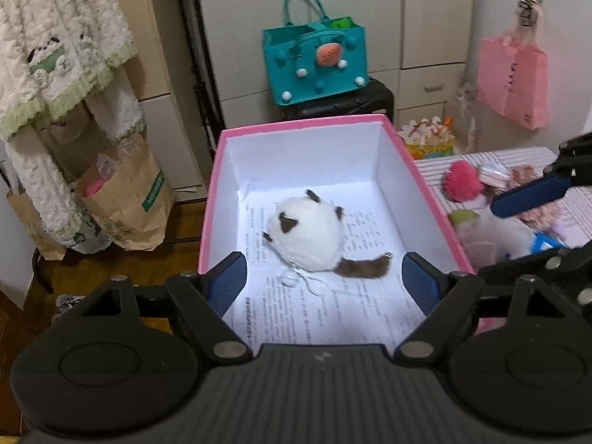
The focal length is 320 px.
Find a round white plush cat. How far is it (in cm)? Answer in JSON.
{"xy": [309, 235], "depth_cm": 31.2}
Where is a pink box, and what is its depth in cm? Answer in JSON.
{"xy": [300, 123], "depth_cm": 38.2}
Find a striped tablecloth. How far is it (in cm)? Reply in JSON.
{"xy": [586, 210], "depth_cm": 38.2}
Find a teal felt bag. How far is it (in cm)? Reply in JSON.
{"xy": [317, 61], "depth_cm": 82.8}
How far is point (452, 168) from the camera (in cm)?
42.6
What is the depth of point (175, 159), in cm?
121.7
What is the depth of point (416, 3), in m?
1.000
